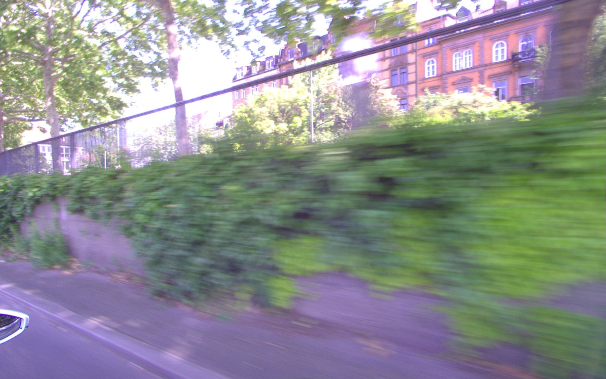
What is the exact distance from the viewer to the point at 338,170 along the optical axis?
96.5 inches

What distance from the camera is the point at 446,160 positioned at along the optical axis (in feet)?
7.48

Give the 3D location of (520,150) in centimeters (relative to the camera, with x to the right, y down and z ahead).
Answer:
(146, -29, 208)

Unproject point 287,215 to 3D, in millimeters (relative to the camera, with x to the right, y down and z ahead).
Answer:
(-155, 182, 2920)

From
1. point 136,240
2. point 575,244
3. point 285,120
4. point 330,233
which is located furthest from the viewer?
point 136,240

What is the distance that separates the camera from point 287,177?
3.20 metres

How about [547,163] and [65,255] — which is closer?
[547,163]

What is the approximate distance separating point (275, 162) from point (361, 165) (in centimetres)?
90

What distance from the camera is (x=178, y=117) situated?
15.4ft

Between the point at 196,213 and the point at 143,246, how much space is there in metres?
1.29

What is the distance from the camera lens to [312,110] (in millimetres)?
3327

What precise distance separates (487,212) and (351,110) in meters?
1.65

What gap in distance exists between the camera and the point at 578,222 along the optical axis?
6.76 ft

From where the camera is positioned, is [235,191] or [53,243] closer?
[235,191]

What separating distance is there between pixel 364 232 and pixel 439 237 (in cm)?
61

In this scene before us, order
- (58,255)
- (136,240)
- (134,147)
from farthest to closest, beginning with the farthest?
(58,255), (134,147), (136,240)

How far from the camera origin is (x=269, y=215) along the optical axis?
308 centimetres

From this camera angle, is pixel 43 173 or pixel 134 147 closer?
pixel 134 147

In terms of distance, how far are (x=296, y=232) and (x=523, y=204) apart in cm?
193

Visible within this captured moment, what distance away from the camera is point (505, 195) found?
231cm

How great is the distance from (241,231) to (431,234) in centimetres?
183

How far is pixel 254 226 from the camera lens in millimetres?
3152

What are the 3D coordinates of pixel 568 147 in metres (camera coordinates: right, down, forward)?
(1.79, -0.31, 2.09)
